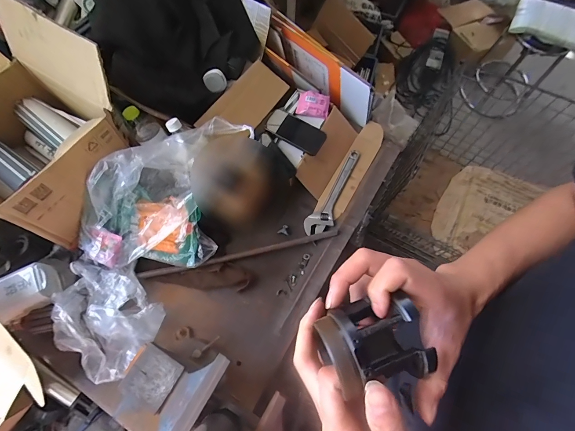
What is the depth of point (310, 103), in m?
0.83
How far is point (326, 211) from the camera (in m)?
0.83
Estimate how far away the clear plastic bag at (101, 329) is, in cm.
64.8
